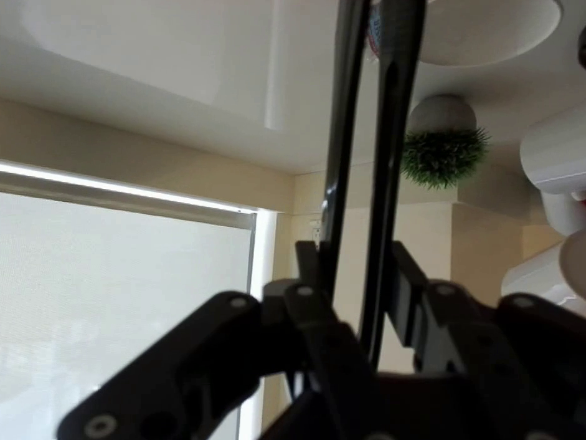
How far from the camera would you say point 125,314 is in inches?
39.9 in

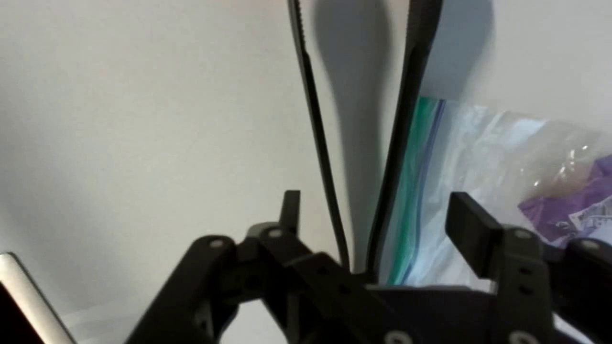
How far from the camera would you say point 256,166 is in inches?
8.4 in

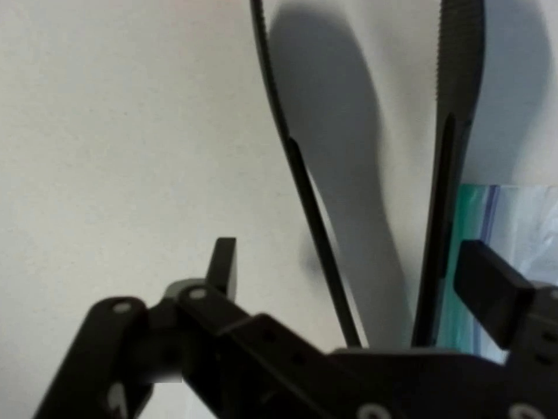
How far from the camera would you say point 333,283 is in inches?
7.5 in

